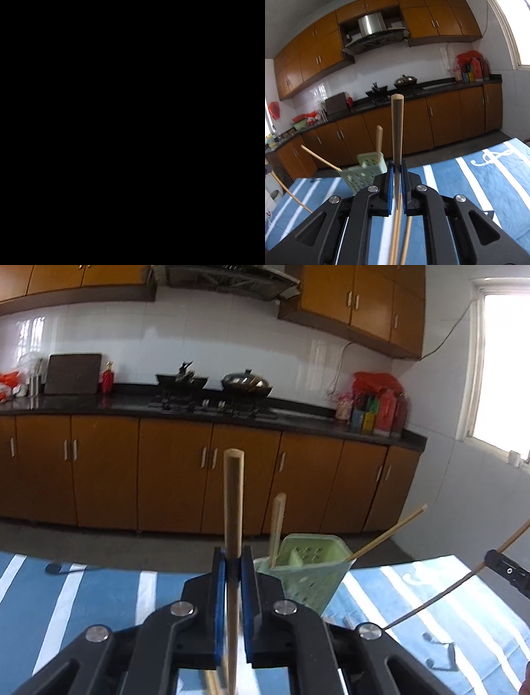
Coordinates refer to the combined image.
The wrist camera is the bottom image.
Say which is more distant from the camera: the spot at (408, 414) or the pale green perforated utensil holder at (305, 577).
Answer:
The spot at (408, 414) is farther.
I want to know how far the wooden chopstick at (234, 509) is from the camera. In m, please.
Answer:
Approximately 0.10 m.
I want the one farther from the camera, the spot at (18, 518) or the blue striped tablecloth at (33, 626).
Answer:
My answer is the spot at (18, 518).
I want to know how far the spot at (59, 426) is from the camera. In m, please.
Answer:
That's 1.14 m.
